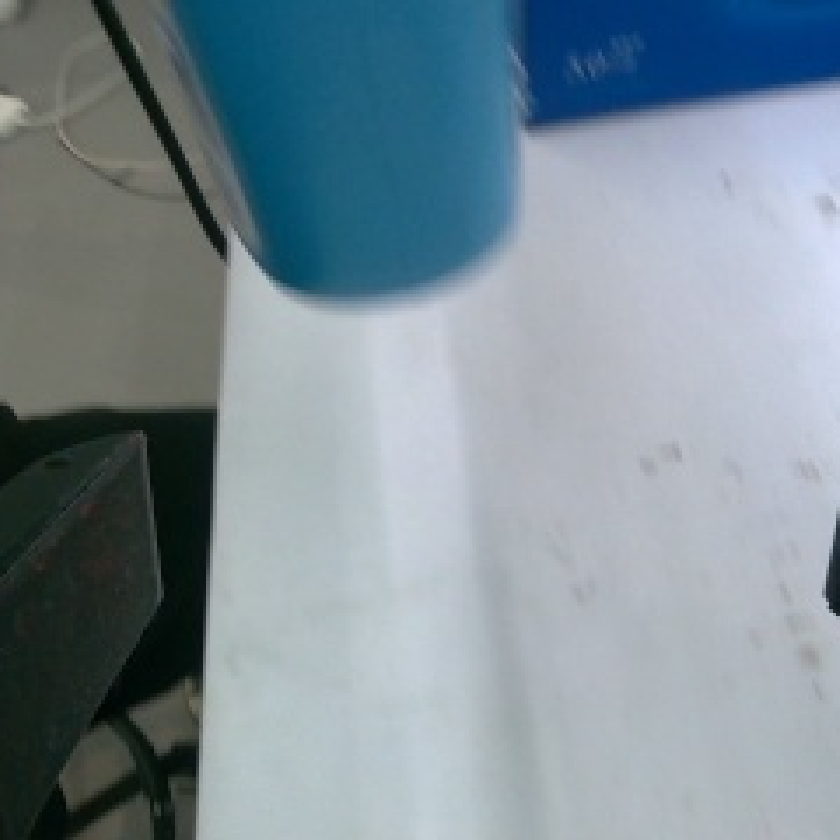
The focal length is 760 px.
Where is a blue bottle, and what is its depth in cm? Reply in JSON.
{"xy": [355, 92], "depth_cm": 7.9}
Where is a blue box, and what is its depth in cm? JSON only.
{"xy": [617, 54], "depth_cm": 33.3}
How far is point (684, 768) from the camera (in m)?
0.21
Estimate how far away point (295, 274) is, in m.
0.10
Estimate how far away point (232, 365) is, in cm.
30.6
